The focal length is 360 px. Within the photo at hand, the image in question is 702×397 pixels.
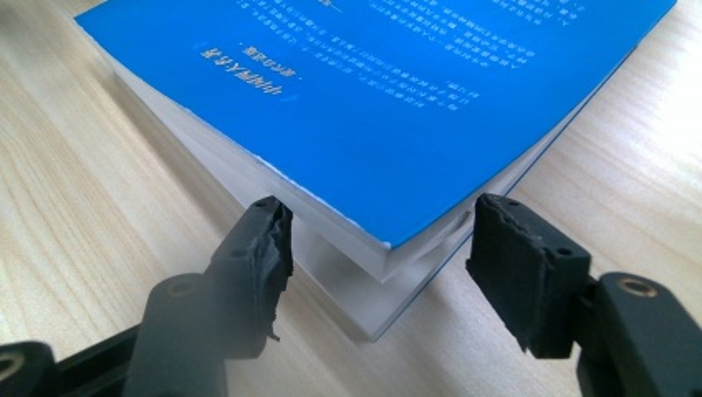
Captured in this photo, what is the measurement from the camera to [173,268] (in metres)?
0.13

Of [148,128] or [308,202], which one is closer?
[308,202]

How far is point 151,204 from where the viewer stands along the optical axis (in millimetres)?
144

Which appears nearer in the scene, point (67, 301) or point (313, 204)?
point (313, 204)

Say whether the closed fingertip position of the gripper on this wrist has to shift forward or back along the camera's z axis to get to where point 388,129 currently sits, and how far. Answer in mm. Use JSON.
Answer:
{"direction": "back", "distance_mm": 21}

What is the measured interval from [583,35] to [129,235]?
0.18 meters

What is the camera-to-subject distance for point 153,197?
0.14 metres

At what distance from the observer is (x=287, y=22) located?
0.428 ft

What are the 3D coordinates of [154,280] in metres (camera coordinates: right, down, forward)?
(-0.072, 0.030, 0.132)

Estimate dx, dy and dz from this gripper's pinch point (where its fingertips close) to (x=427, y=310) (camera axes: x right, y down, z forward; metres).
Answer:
(0.019, 0.034, 0.016)

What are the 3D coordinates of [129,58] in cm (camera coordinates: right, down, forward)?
(-7.0, -4.4, 11.4)

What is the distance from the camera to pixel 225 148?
3.89 inches

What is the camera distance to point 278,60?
0.11m

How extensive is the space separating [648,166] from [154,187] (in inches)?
8.24

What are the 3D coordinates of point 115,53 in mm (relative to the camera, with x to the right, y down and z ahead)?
(-77, -47, 117)

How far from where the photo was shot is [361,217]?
0.248 feet

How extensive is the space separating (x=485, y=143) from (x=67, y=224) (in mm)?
155

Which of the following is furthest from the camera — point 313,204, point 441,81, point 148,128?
point 148,128

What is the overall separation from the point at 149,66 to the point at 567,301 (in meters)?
0.13

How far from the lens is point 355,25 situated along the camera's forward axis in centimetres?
12.9

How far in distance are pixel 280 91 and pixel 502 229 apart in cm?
6.7

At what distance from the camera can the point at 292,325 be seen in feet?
0.41

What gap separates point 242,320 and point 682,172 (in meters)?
0.19

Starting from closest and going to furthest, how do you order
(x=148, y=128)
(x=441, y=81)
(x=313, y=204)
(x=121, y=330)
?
(x=313, y=204) → (x=441, y=81) → (x=121, y=330) → (x=148, y=128)

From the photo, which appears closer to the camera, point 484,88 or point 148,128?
point 484,88

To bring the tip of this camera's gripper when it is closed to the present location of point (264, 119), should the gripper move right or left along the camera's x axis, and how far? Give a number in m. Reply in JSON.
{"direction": "left", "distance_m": 0.031}

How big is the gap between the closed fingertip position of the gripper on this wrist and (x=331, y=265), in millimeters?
33
